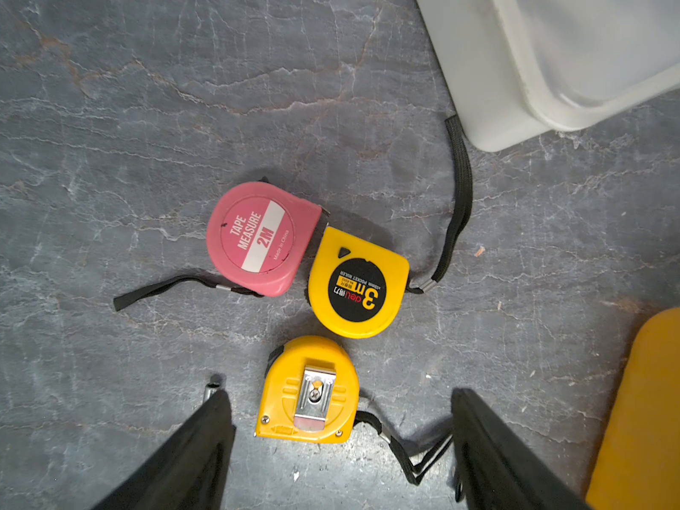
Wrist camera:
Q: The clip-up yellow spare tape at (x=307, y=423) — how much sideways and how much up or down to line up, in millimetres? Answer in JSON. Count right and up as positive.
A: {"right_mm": -18, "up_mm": -72}
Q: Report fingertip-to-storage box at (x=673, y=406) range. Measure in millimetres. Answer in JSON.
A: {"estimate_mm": 223}
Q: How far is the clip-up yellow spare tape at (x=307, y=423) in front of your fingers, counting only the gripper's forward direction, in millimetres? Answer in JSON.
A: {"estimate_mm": 42}
